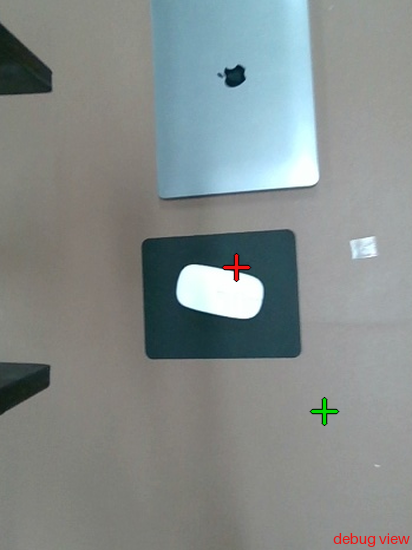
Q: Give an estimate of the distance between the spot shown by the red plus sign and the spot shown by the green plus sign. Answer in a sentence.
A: The distance from the spot shown by the red plus sign to the spot shown by the green plus sign is 21.1 cm.
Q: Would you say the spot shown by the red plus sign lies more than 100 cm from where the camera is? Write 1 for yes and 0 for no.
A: 0
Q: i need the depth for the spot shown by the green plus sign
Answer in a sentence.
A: The spot shown by the green plus sign has a depth from the camera of 57.2 cm.
